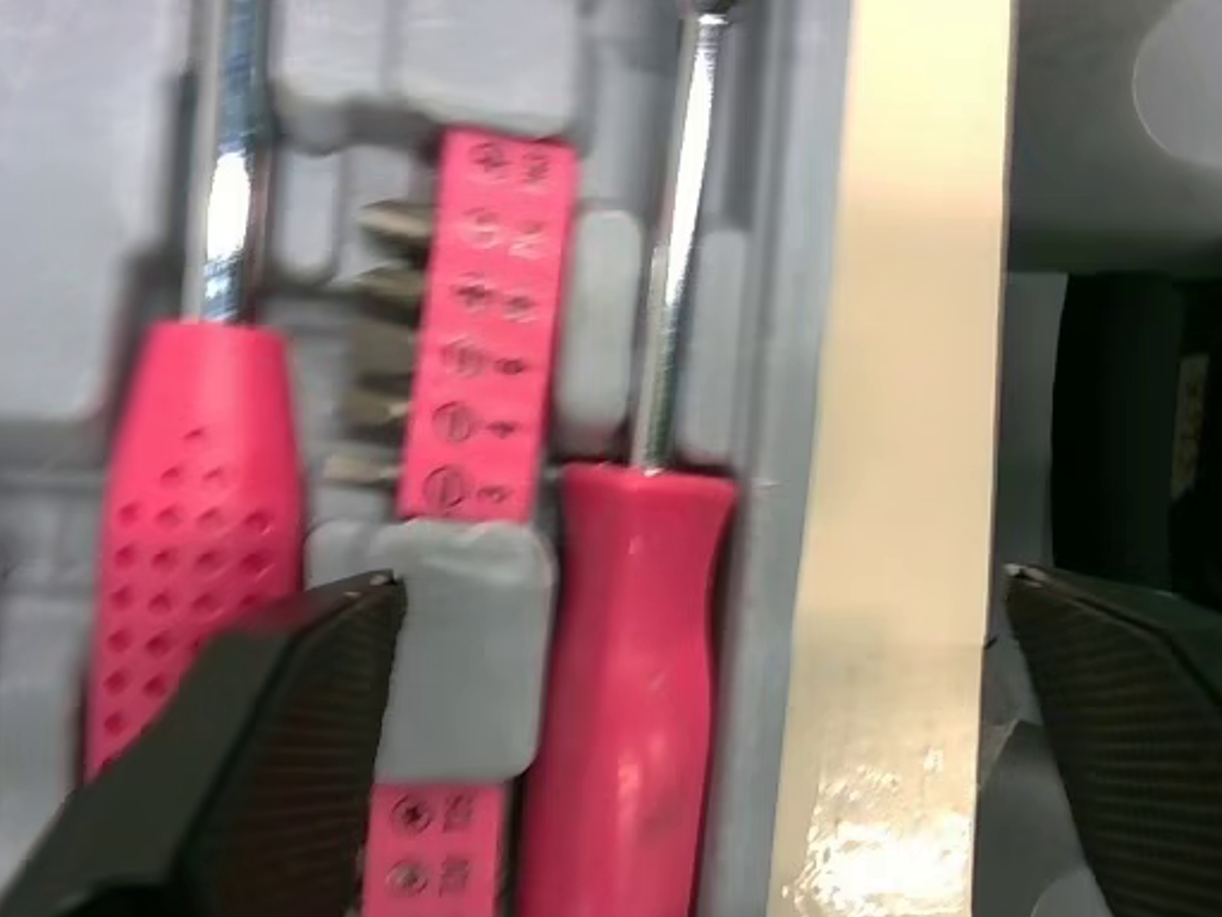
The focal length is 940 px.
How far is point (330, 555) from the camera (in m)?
0.113
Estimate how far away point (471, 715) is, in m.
0.115
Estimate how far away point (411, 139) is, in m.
0.114
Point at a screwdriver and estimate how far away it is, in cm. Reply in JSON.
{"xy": [619, 772], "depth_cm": 11.5}
